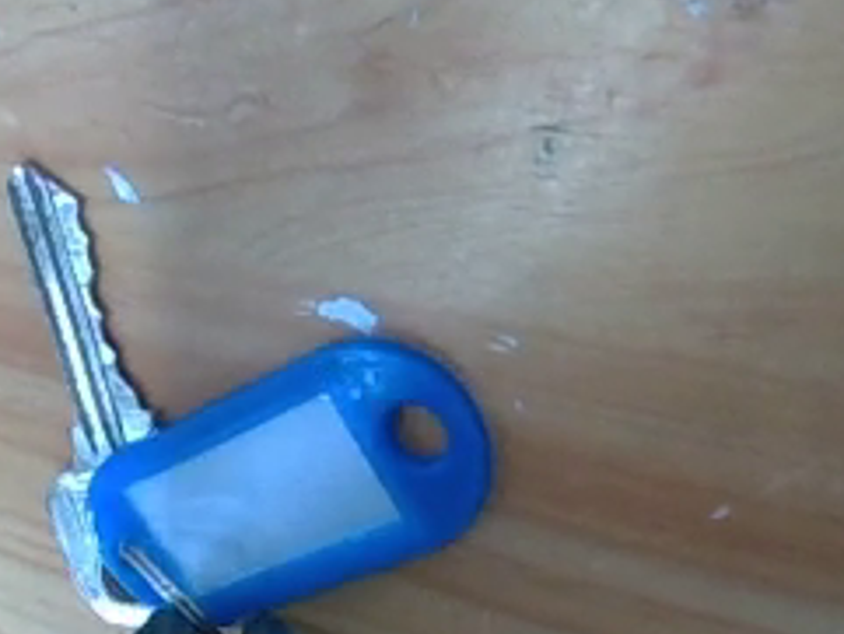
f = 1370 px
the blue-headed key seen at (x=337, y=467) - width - 22 millimetres
